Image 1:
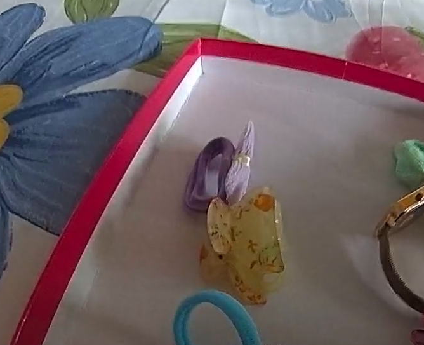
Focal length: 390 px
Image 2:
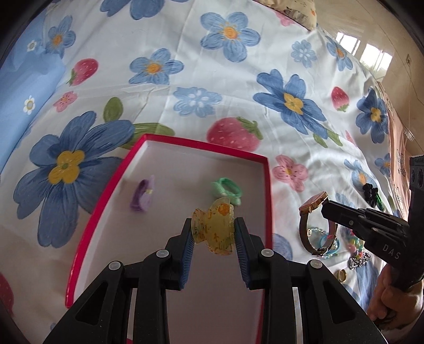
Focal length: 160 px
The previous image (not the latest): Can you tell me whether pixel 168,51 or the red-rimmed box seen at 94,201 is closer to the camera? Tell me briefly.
The red-rimmed box seen at 94,201 is closer to the camera.
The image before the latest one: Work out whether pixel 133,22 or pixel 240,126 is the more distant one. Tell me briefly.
That's pixel 133,22.
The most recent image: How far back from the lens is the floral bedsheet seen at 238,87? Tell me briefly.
400 mm, roughly.
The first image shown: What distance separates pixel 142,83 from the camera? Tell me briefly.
I'd estimate 234 mm.
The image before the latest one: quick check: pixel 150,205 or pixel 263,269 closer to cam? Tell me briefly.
Pixel 263,269, I think.
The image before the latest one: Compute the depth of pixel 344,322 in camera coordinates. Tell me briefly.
Depth: 142 mm.
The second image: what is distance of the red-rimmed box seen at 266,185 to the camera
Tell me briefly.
229 mm.
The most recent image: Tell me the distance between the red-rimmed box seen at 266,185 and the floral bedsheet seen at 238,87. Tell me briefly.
About 318 mm.
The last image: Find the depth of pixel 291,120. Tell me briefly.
Approximately 398 mm.
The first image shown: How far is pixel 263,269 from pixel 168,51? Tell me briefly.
Best guess: 178 mm.
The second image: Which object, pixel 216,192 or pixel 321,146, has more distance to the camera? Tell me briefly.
Pixel 321,146.
